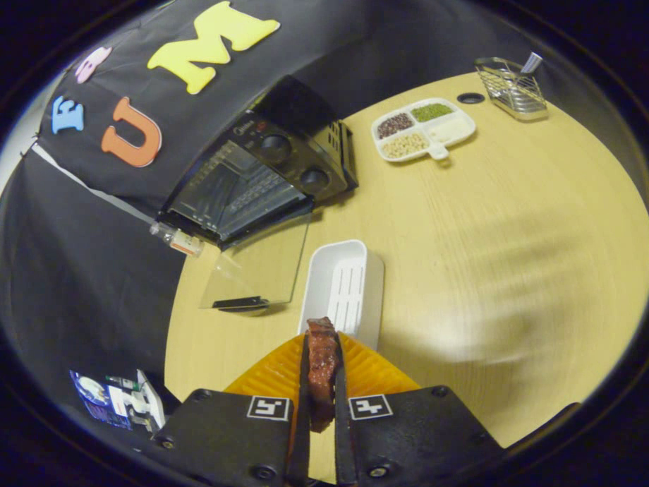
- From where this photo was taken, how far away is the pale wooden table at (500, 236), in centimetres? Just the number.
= 16.7
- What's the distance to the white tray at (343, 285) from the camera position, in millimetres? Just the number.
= 255
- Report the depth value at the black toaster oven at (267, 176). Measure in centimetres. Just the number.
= 46.1
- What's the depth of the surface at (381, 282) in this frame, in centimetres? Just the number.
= 21.8
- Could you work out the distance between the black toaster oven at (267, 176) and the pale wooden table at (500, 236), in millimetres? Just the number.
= 443
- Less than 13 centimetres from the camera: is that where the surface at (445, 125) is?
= nope
